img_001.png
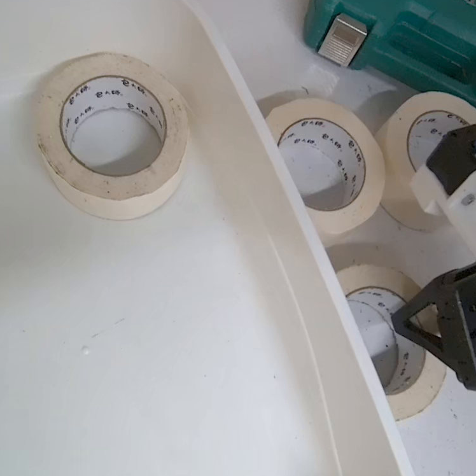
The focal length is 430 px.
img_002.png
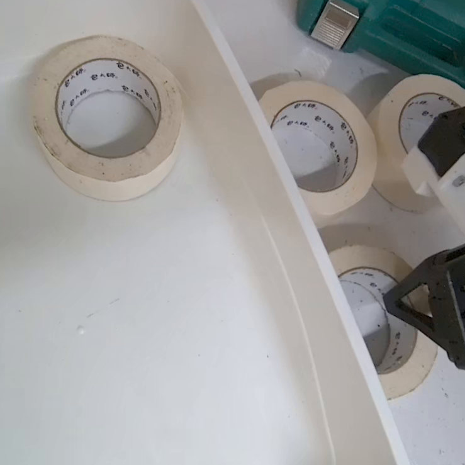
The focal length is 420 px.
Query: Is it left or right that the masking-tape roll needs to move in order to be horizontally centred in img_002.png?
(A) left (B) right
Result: (B) right
